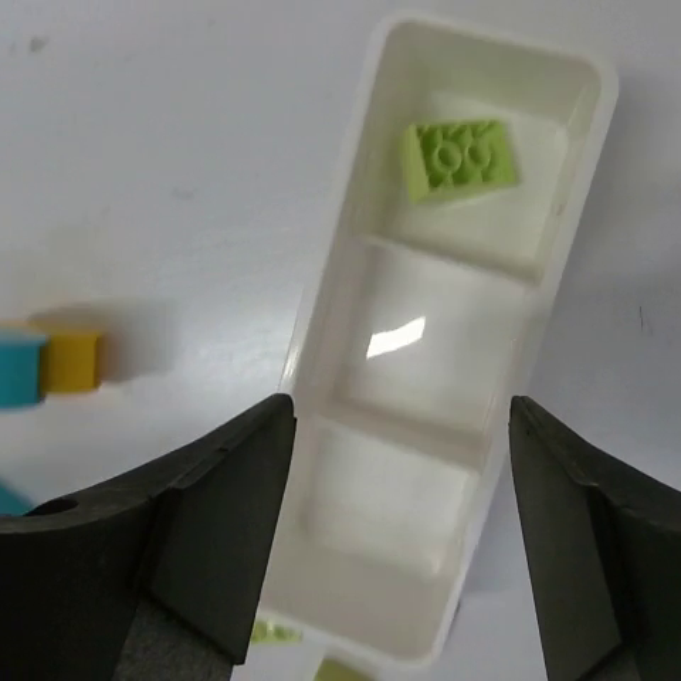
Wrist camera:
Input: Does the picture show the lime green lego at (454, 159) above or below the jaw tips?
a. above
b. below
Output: a
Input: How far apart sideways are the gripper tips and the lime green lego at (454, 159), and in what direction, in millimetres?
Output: right: 20mm
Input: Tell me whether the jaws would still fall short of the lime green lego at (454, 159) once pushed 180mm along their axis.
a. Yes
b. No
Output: b
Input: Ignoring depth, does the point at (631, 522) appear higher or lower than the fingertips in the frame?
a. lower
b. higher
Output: a
